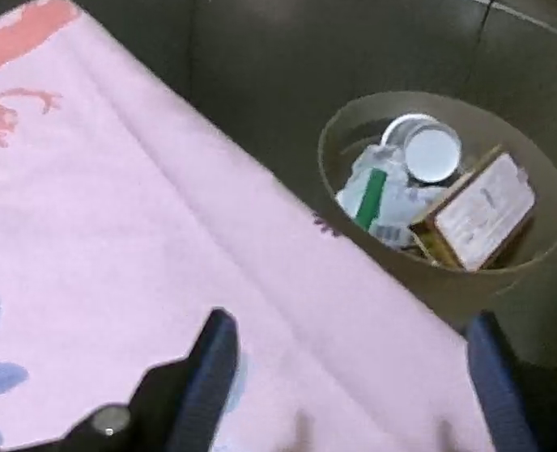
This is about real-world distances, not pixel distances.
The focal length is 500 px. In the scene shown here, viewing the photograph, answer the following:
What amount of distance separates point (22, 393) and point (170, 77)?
0.618 meters

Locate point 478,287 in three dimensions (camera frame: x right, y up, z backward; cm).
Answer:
(14.0, -4.5, -33.1)

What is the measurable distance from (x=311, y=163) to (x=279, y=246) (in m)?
0.470

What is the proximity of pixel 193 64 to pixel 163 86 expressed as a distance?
0.381 metres

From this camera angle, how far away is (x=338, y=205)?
35.6cm

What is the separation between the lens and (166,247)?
0.268 metres

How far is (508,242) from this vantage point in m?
0.362

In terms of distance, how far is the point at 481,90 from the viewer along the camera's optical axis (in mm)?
529

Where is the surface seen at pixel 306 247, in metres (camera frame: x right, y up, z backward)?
(0.015, -0.012, -0.271)

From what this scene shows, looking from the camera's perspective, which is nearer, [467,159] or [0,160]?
[0,160]

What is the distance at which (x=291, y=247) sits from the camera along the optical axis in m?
0.271

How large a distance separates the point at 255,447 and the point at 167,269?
102 mm

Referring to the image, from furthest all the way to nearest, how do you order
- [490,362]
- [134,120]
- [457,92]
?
[457,92] → [134,120] → [490,362]

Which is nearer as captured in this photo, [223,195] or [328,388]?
[328,388]

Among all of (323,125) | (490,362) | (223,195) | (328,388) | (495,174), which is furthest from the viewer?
(323,125)

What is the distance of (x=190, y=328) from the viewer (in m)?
0.241

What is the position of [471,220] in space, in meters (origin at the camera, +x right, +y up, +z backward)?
(0.139, 0.004, -0.344)

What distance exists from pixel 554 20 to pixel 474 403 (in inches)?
16.61

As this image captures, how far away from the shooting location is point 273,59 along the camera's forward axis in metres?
0.638

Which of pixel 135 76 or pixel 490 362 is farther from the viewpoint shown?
pixel 135 76

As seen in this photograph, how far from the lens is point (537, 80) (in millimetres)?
488

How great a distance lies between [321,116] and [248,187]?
39.6 centimetres

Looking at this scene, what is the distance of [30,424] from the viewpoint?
0.653ft
